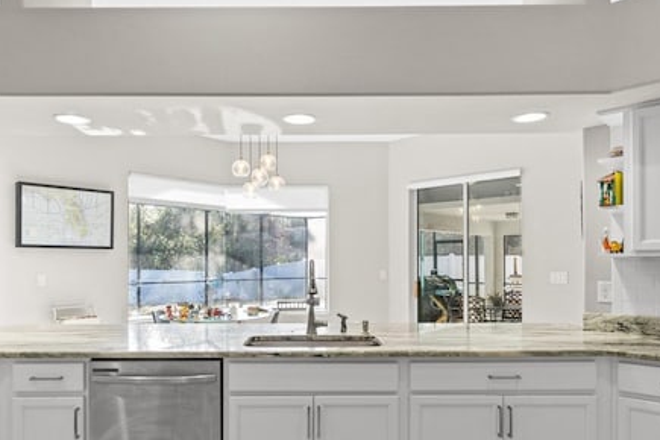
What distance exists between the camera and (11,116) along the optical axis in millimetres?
2958

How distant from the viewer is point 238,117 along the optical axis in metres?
3.03

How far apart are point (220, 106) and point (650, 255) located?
2362 millimetres

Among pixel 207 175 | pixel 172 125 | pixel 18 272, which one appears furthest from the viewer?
pixel 207 175

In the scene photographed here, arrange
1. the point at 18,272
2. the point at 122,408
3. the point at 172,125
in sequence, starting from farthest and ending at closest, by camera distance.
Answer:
the point at 18,272
the point at 172,125
the point at 122,408

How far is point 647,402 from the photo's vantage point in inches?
93.3

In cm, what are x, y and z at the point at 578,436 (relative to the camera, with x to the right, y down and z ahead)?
(114, 99, 244)

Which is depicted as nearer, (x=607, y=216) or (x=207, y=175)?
(x=607, y=216)

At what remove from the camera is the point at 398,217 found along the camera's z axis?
702cm

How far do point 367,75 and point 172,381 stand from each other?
5.65ft

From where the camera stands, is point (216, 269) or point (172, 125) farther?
point (216, 269)

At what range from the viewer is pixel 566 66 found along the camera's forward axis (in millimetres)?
2668

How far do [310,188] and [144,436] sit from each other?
5.14m

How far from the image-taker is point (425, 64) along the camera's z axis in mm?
2664

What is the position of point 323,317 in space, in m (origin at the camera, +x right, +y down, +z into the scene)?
(-0.08, 1.27, 6.92)

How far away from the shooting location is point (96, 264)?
595cm

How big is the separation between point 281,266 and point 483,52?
5315 millimetres

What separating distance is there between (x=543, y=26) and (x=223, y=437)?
2466 mm

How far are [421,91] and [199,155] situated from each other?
4805 mm

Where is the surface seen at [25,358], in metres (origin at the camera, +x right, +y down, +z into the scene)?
(-1.41, 0.64, 2.42)

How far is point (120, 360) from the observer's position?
244cm

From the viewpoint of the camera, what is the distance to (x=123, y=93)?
2627 mm
